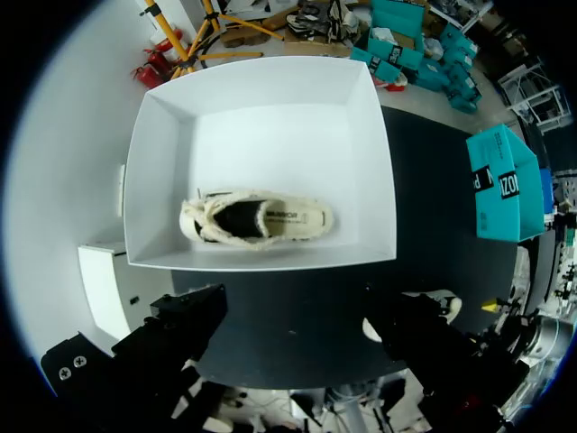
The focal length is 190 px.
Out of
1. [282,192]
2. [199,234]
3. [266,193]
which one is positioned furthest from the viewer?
[282,192]

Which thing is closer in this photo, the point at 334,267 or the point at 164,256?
the point at 164,256

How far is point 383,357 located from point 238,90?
0.67 m

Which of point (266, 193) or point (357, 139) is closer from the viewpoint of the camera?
point (266, 193)

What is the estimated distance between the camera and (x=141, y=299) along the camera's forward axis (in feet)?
2.54

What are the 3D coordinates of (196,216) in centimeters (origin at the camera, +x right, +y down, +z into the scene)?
(-15.4, -0.9, 27.3)

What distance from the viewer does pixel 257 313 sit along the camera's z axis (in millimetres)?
346

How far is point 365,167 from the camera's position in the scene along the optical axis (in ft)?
0.93

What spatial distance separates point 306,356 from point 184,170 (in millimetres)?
481

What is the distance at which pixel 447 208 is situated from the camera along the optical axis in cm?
34.8

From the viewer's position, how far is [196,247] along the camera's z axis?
340mm

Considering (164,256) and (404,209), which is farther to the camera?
(404,209)

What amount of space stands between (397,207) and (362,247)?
128 mm

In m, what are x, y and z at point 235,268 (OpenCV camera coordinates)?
(-0.067, 0.054, 0.208)

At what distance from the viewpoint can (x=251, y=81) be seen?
0.25 m

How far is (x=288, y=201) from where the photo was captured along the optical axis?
31.4cm

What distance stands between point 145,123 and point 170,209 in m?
0.18

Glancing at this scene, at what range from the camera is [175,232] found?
340mm

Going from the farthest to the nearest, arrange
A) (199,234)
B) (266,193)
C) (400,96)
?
(400,96), (199,234), (266,193)

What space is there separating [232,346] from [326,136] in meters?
0.49

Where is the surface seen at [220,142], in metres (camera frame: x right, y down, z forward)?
(-0.147, -0.159, 0.338)

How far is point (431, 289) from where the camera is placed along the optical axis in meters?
0.35

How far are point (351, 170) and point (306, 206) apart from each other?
117 mm
